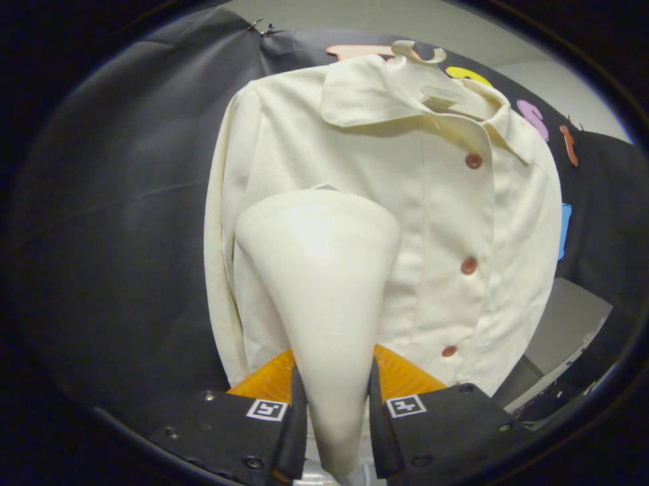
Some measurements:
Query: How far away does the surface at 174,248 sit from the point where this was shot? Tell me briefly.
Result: Maybe 25.8 cm.
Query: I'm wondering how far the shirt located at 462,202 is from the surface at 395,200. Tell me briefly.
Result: Approximately 5.7 cm.
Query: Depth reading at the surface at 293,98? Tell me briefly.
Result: Estimated at 14.7 cm.
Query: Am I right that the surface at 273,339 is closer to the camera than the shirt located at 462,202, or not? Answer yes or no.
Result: No
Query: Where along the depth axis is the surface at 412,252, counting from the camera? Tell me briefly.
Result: Depth: 15.2 cm.
